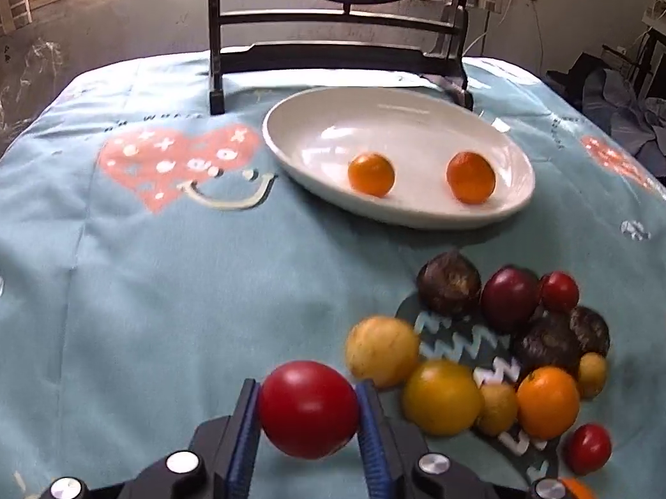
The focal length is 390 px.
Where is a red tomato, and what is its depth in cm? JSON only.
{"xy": [308, 407], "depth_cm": 10.5}
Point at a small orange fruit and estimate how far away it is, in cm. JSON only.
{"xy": [467, 173], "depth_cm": 29.4}
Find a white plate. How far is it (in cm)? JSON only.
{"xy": [315, 130], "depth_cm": 37.6}
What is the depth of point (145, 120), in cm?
39.0
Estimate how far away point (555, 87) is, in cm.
105.5
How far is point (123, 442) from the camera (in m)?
0.172
